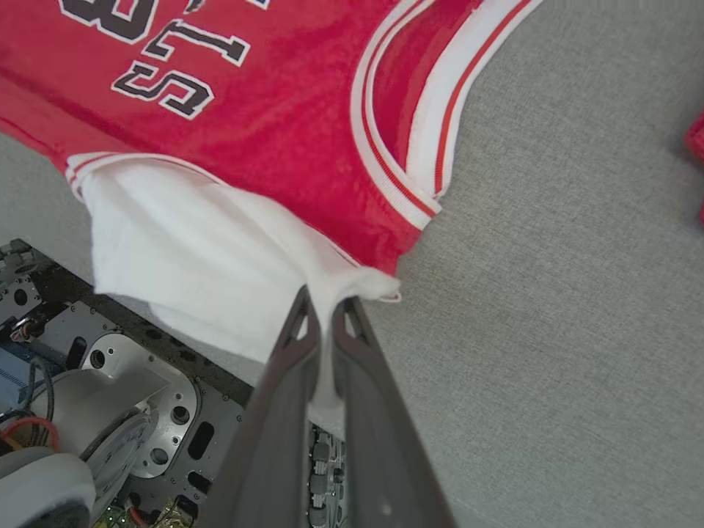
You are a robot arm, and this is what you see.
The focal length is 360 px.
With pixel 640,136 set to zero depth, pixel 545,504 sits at 1.3 inches.
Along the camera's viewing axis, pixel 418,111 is 7.6 inches out.
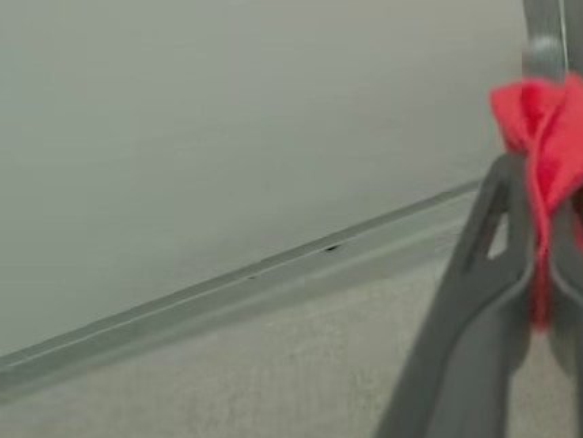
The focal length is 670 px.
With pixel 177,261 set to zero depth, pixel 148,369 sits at -15.4 inches.
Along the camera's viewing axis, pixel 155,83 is 22.0 inches out.
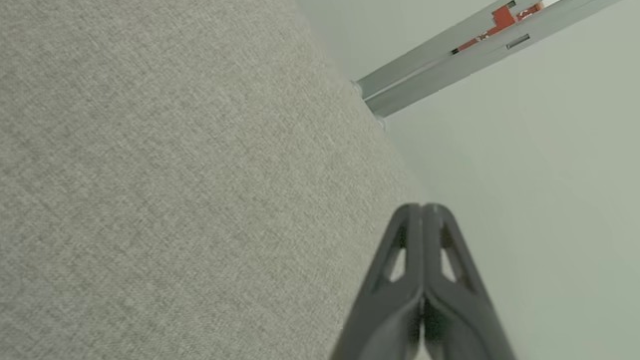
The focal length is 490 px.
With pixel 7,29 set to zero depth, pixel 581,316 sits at 27.6 inches.
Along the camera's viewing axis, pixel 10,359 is 6.0 inches out.
